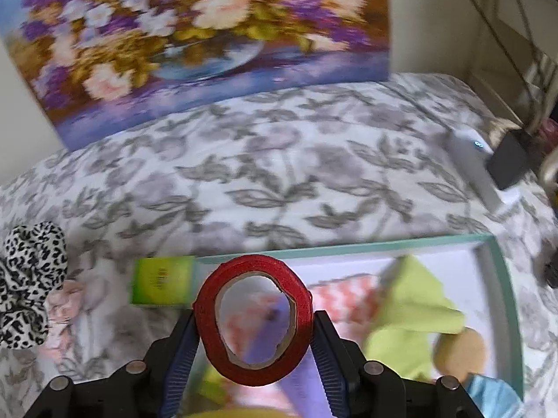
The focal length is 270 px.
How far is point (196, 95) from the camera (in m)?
0.366
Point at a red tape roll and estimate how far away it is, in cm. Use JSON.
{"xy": [252, 264], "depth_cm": 11.7}
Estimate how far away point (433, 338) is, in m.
0.186
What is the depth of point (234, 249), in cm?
26.2
